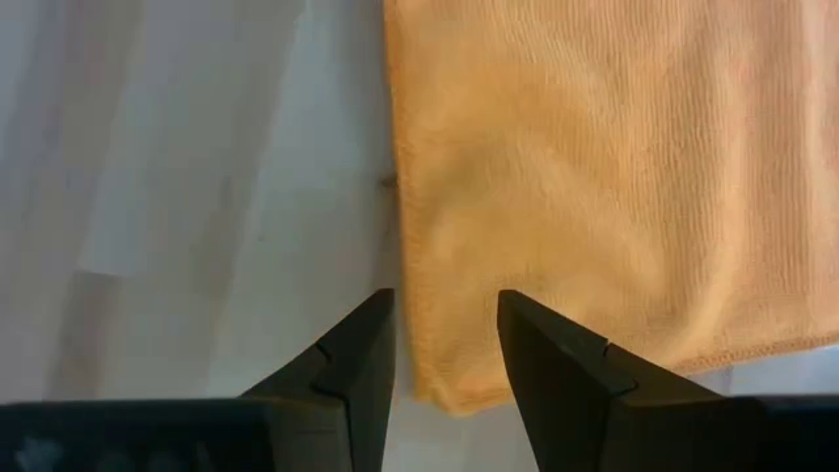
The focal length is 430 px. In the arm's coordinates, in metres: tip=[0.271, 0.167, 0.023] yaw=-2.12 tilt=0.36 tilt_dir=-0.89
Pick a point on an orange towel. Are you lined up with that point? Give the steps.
Orange towel: at (616, 130)
Going straight down, the gripper lands at: (437, 289)
Gap right in the picture ≈ 0.065 m
Gap up in the picture ≈ 0.055 m
Picture right, in the arm's axes = (cos(yaw), sin(yaw)) = (cos(-2.12), sin(-2.12)) = (-0.522, -0.853)
Picture up, in the arm's axes = (-sin(yaw), cos(yaw)) = (0.853, -0.522)
Move = gap right × picture right + gap up × picture up = 0.065 × (-0.522, -0.853) + 0.055 × (0.853, -0.522) = (0.013, -0.084) m
New position = tip + move = (0.271, 0.167) + (0.013, -0.084) = (0.284, 0.083) m
Length of the move = √(0.013² + (-0.084)²) = 0.085 m
Lined up (within 0.02 m)? 0.085 ≥ 0.02, so no
